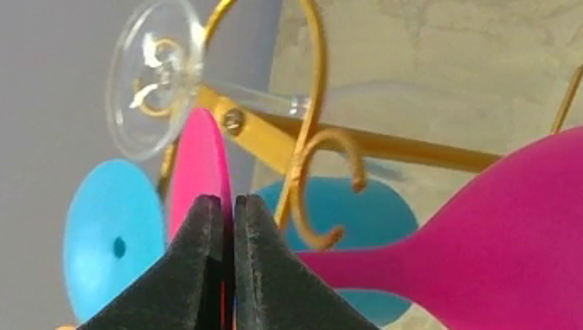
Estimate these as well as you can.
(1) I need to know if the point at [155, 231] is closer than 400 mm to the camera. True or false?
Solution: true
(2) depth from camera for the point at [526, 239]
Report lengths in mm.
Solution: 169
(3) How much distance separates the camera from the point at [398, 31] (mm)?
Solution: 673
(4) Depth of the point at [68, 201] from the viewer (mm)?
Solution: 745
